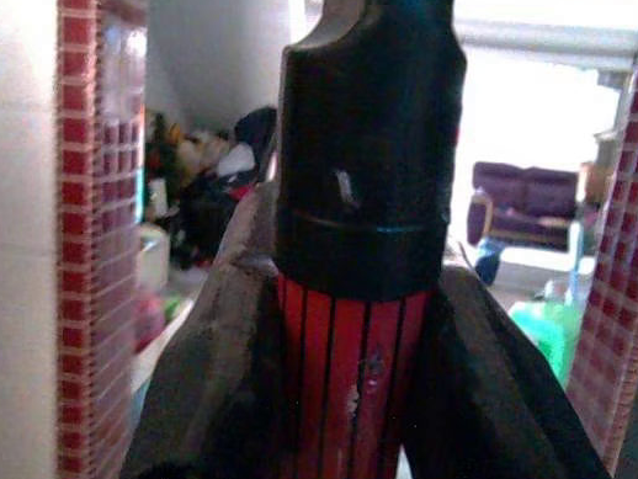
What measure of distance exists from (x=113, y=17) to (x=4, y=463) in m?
0.804

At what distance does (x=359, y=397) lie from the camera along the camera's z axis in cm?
6.9

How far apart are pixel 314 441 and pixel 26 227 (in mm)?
849

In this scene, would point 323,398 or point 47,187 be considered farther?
point 47,187

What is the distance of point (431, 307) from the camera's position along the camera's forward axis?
2.85 inches

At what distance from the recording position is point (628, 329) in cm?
82.3

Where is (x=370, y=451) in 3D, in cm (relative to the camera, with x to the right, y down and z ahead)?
(0.7, 3.1, 7.5)

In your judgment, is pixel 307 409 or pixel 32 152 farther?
pixel 32 152

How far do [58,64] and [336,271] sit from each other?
2.598ft

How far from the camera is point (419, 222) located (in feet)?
0.202

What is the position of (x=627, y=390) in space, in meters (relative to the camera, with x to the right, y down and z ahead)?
(0.480, 0.235, 0.805)

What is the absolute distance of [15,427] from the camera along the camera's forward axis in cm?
88.4

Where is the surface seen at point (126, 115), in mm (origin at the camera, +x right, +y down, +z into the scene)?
(-311, -201, 795)

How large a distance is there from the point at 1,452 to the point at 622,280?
1129mm

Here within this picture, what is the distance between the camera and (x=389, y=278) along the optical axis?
0.063 metres

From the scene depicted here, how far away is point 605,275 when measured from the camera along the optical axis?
0.916m

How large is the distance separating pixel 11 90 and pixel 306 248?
33.13 inches

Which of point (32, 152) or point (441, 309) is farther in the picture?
point (32, 152)

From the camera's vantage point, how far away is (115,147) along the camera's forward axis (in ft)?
2.543

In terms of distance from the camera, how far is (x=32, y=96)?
0.727 metres

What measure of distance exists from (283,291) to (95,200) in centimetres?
75.6
